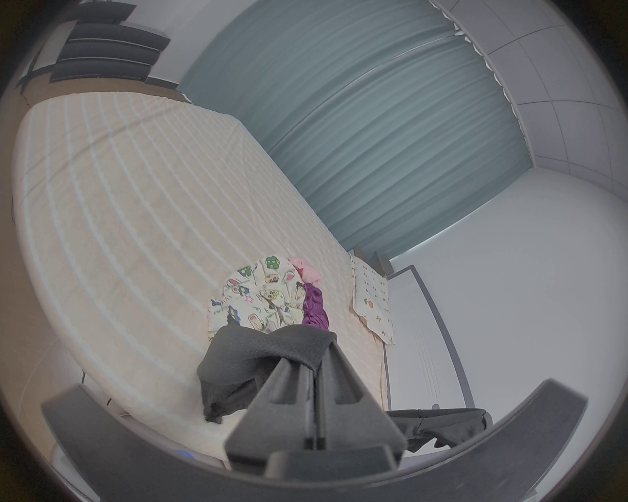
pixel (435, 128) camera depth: 113.0 cm
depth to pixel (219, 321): 33.1 cm
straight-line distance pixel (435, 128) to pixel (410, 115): 26.2 cm
